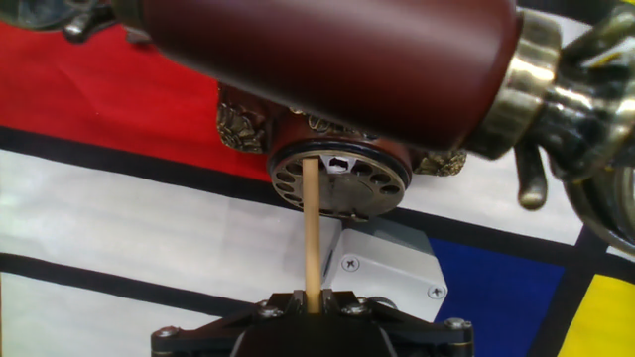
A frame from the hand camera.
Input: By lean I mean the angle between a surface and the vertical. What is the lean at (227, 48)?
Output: 58 degrees
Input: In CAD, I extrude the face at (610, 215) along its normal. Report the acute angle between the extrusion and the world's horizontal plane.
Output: 13 degrees
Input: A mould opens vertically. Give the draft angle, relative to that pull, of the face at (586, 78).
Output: 43 degrees
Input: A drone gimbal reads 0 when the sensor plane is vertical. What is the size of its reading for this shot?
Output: 71 degrees
